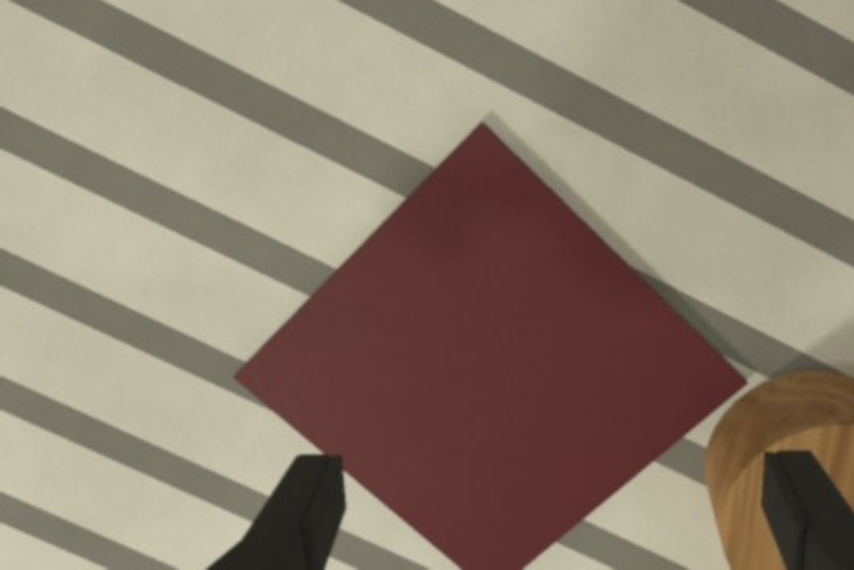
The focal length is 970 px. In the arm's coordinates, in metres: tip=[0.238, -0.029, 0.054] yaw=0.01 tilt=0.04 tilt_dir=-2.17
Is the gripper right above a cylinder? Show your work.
Cylinder: pixel (848, 451)
Going straight down, the gripper lands at: (556, 280)
Error right in the image ≈ 0.070 m
Error up in the image ≈ -0.034 m
Image right, in the arm's axes = (cos(yaw), sin(yaw)) = (cos(0.01), sin(0.01)) = (1.000, 0.010)
Image up, in the arm's axes = (-sin(yaw), cos(yaw)) = (-0.010, 1.000)
Move = error right × image right + error up × image up = 0.070 × (1.000, 0.010) + (-0.034) × (-0.010, 1.000) = (0.070, -0.033) m
New position = tip + move = (0.238, -0.029) + (0.070, -0.033) = (0.308, -0.062) m
Length of the move = √(0.070² + (-0.033)²) = 0.077 m
Lined up (within 0.02 m)? 0.077 ≥ 0.02, so no
